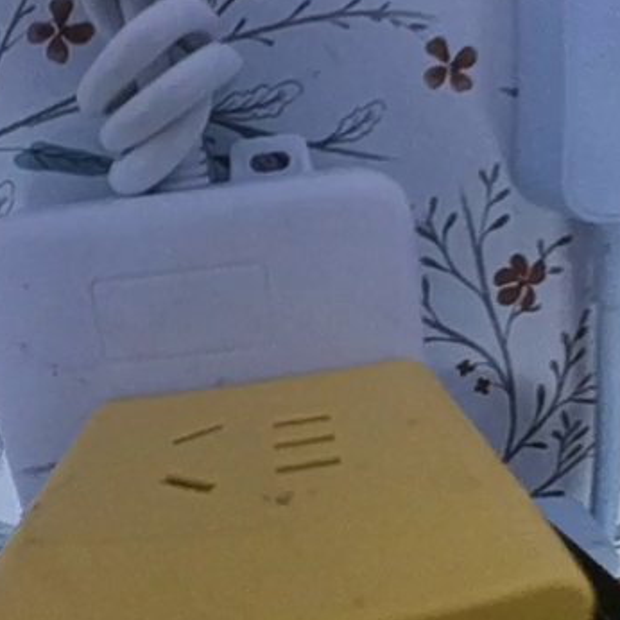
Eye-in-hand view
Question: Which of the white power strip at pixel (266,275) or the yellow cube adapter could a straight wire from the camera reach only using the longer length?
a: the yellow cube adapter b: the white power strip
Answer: b

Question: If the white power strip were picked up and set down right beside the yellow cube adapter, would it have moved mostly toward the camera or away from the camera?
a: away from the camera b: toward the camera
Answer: b

